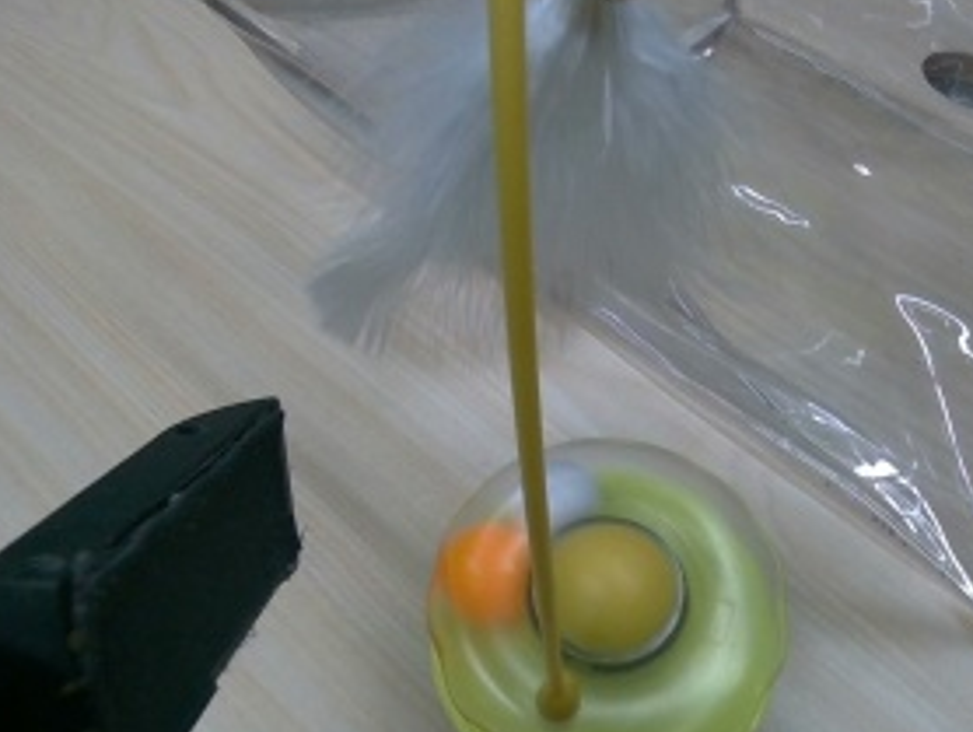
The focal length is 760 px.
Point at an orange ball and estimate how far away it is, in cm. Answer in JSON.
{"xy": [484, 555], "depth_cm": 18.2}
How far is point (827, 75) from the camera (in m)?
0.374
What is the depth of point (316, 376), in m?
0.265
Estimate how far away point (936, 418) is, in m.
0.275
